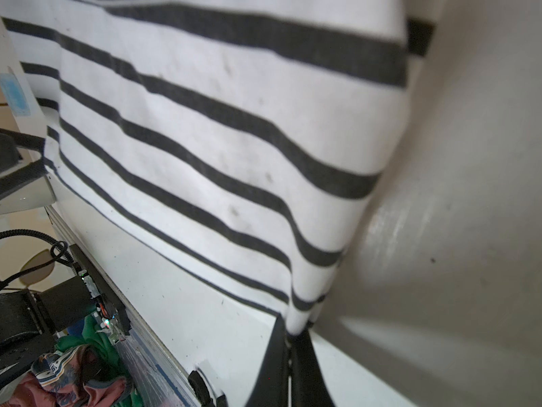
Pixel x=108, y=36 appears at a camera distance of three inches.
Between pixel x=254, y=351 and pixel x=164, y=144, the one more in the foreground is pixel x=164, y=144.
Pixel x=92, y=92 lies at roughly four inches from the camera.
The distance from the camera to pixel x=214, y=70 is two inches.
Out of pixel x=346, y=359 and pixel x=278, y=386, the one further from the camera is pixel x=346, y=359.
As the crow flies, pixel x=214, y=70 to pixel x=278, y=386 is three inches.
